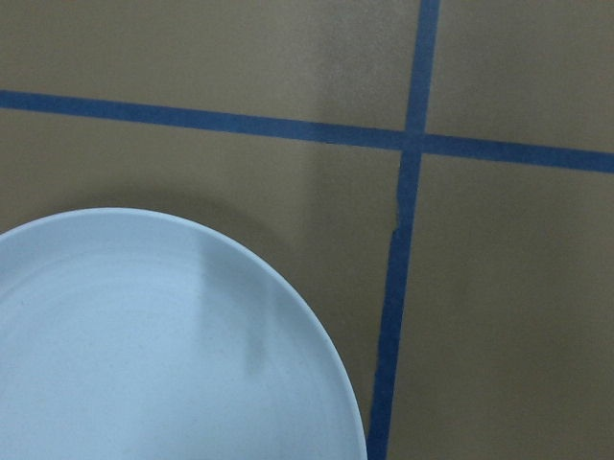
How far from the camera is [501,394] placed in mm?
210

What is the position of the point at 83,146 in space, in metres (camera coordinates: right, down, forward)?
(-0.120, -0.044, 0.237)

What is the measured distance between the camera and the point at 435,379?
21.2 centimetres

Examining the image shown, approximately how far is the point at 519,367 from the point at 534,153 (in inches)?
4.10

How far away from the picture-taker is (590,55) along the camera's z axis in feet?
0.73

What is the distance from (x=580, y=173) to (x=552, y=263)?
0.152 feet

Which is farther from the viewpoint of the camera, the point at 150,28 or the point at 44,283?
the point at 150,28

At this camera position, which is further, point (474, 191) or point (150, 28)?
point (150, 28)

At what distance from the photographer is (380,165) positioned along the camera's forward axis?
0.736ft

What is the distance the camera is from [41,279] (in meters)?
0.22

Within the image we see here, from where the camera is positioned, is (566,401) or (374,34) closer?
(566,401)

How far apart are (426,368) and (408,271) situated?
1.85 inches

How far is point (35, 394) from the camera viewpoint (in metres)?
0.22

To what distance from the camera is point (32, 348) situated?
8.73 inches

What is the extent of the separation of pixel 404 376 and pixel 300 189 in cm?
10.5

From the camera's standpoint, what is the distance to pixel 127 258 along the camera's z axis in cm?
21.7

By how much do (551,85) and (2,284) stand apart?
0.29m

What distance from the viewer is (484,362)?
212 millimetres

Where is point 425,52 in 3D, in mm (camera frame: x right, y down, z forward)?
(60, -91, 228)

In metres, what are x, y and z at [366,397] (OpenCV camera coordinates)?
(0.028, 0.082, 0.214)

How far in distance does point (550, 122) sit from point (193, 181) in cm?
18.3
